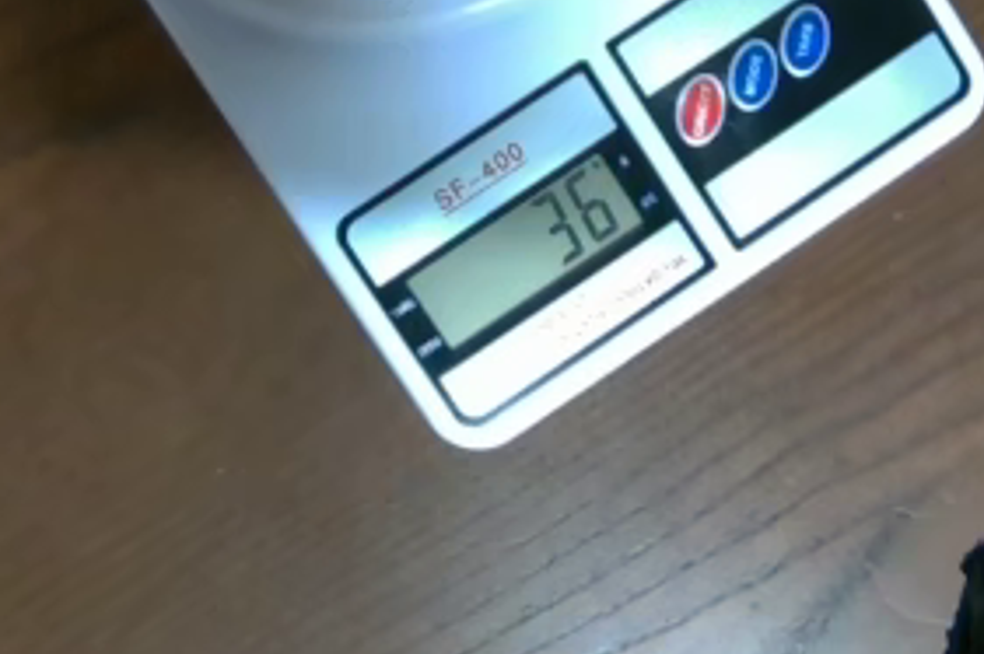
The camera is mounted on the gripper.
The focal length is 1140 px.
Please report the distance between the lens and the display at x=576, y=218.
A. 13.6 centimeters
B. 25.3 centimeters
B. 25.3 centimeters
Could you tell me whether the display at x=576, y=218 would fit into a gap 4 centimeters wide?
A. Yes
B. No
A. Yes
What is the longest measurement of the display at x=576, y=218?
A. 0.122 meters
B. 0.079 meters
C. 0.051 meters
C. 0.051 meters
